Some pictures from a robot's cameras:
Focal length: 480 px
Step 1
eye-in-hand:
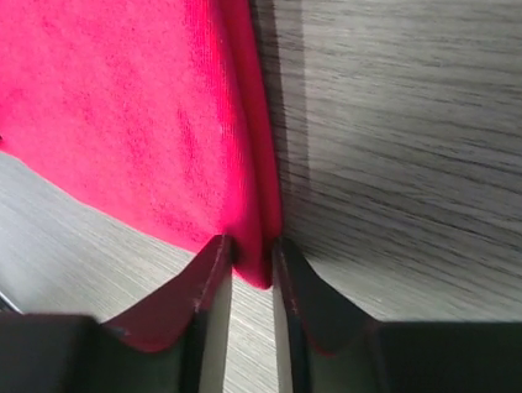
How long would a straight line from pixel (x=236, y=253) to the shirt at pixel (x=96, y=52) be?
~7.7 cm
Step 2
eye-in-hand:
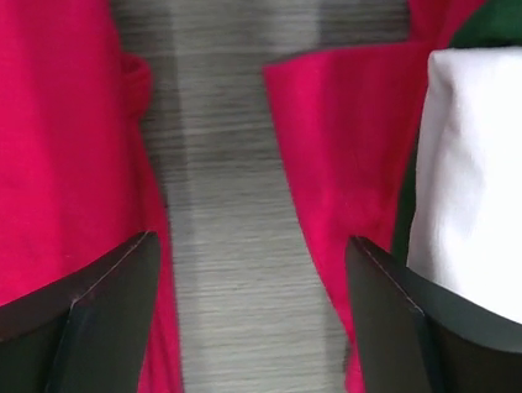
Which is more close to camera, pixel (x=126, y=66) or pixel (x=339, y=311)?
Pixel (x=126, y=66).
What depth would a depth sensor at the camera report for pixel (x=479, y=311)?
About 8.8 cm.
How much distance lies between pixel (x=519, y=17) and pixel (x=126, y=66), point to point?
I get 11.0 cm.
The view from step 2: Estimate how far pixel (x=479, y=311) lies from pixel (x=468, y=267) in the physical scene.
About 3.4 cm, straight-line.
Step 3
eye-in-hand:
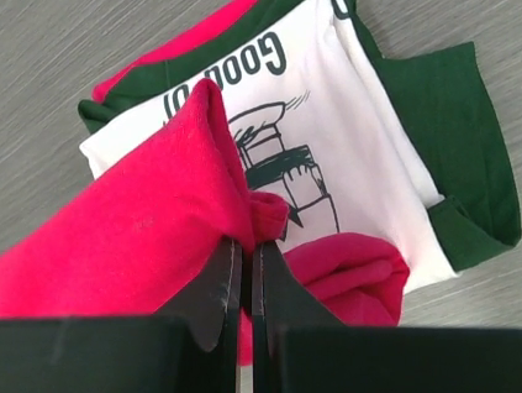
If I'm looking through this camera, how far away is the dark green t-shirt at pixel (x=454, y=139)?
28.1 cm.
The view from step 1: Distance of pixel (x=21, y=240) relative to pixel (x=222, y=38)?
Roughly 32.0 cm.
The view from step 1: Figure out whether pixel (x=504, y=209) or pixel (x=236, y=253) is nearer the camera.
pixel (x=504, y=209)
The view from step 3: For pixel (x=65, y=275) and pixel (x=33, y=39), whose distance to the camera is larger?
It's pixel (x=33, y=39).
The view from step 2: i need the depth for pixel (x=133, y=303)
Pixel (x=133, y=303) sits about 12.0 cm away.
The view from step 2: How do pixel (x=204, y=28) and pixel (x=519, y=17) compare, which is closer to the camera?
The nearer one is pixel (x=519, y=17).
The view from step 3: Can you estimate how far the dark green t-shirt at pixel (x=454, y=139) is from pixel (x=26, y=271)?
Best guess: 23.4 cm.
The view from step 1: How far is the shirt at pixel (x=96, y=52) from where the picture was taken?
Around 15.1 cm.
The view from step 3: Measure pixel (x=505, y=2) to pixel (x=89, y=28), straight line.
The distance is about 33.9 cm.
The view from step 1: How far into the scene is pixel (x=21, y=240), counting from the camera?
I'd estimate 37.2 cm.
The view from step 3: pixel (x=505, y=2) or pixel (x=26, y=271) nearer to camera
Pixel (x=26, y=271), by the look of it.
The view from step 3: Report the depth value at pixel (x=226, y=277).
I'd say 10.5 cm.
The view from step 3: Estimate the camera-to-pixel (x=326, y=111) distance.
28.8 cm, roughly.
